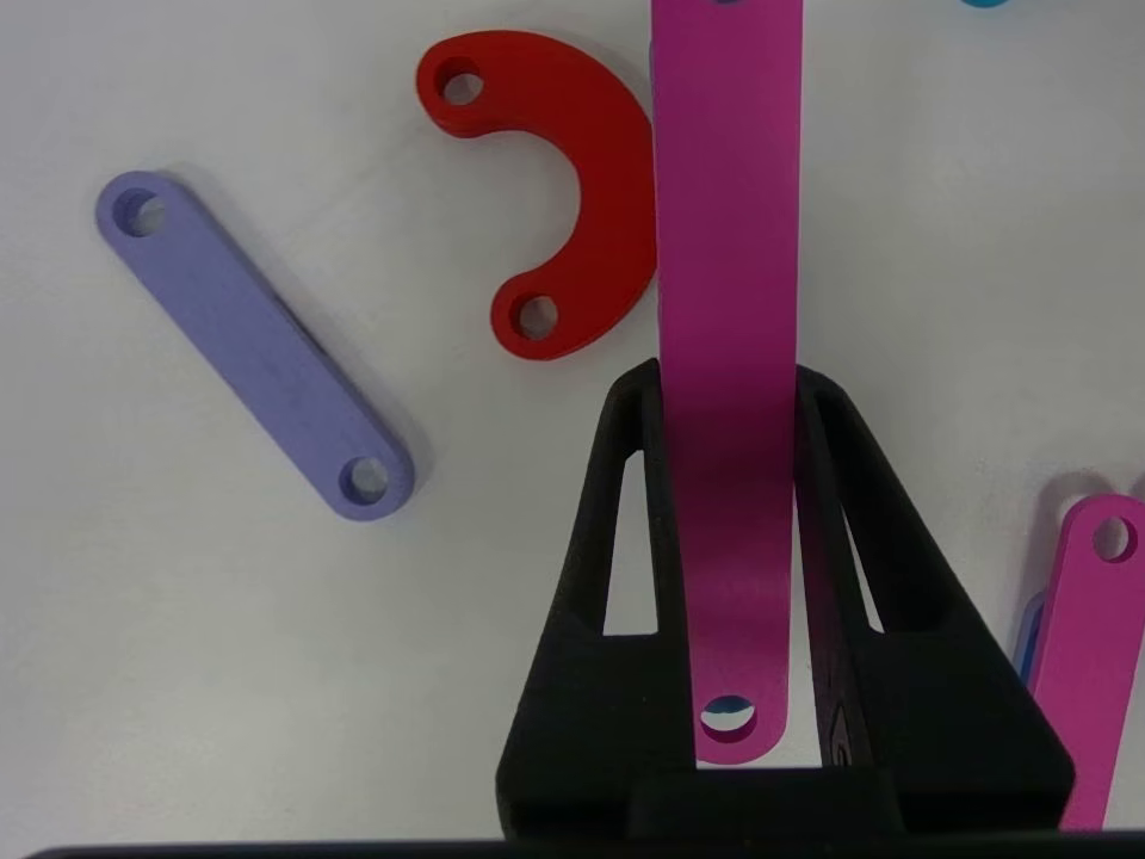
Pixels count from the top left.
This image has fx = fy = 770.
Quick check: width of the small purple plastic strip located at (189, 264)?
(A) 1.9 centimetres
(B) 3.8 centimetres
A

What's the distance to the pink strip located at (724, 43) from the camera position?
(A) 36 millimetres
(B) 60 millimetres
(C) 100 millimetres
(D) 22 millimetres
C

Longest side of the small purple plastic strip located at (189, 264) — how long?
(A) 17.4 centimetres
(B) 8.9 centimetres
B

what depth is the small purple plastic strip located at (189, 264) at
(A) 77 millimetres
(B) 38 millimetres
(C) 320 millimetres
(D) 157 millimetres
D

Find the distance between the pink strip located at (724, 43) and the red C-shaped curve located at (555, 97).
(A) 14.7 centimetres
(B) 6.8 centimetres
B

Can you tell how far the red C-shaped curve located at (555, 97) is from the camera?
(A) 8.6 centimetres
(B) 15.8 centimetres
B

